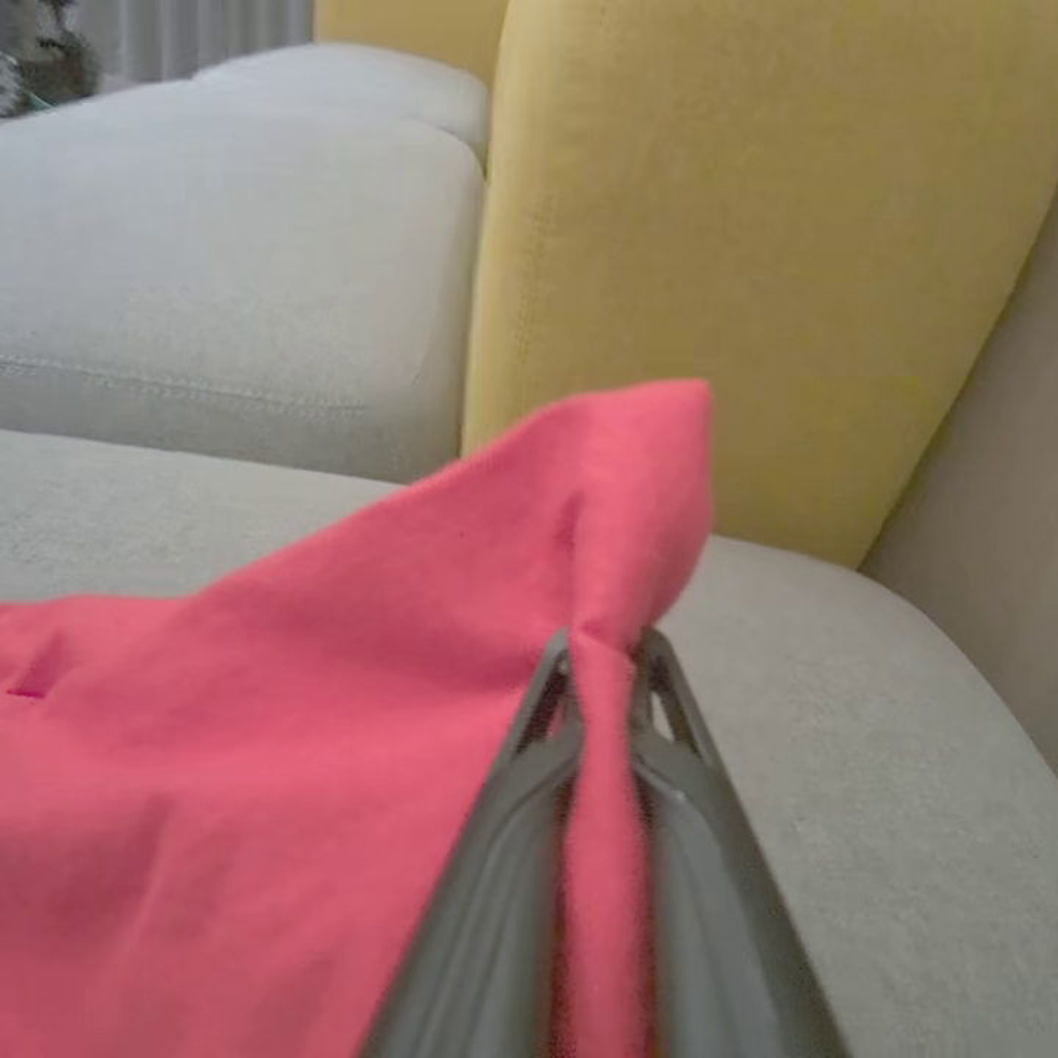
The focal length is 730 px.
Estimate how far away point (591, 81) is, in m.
0.347
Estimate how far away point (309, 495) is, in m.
0.331
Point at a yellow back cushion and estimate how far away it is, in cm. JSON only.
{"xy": [779, 159], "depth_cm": 36.4}
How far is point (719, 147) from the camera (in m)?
0.359
